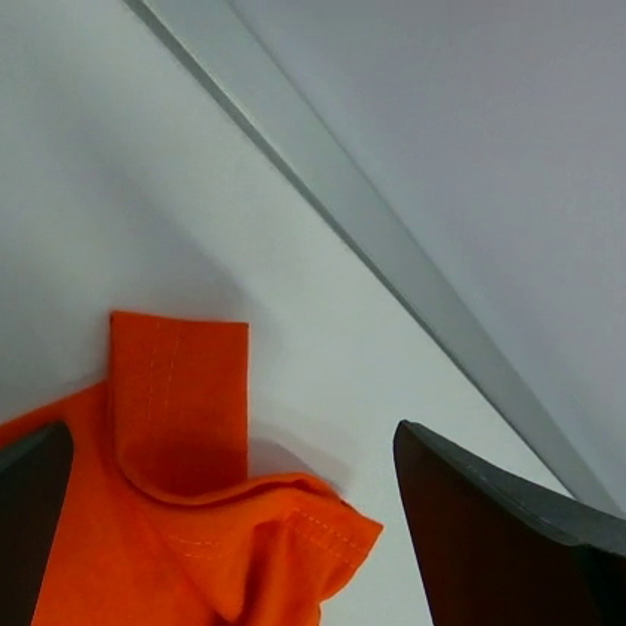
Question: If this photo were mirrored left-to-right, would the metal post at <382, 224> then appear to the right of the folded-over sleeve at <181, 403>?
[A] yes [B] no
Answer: B

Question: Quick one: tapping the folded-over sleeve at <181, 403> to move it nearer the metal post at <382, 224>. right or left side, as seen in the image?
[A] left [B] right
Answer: A

